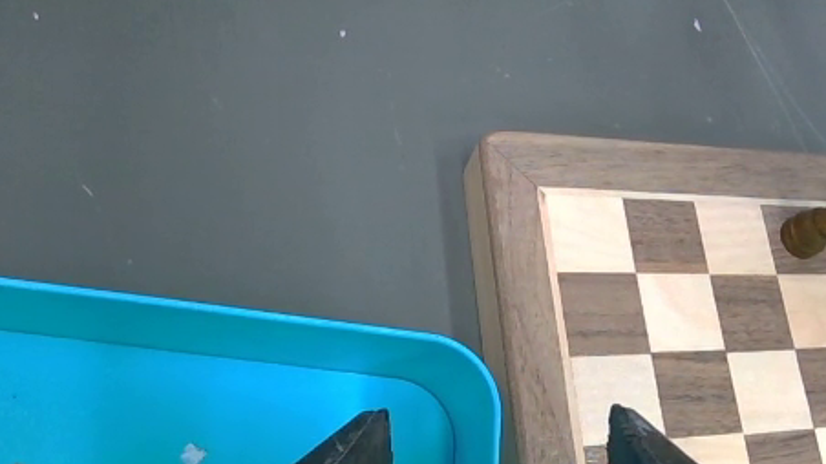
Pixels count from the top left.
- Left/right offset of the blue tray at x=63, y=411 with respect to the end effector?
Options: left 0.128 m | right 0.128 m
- left 0.128 m
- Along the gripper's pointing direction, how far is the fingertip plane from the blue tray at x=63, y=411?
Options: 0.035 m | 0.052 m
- 0.035 m
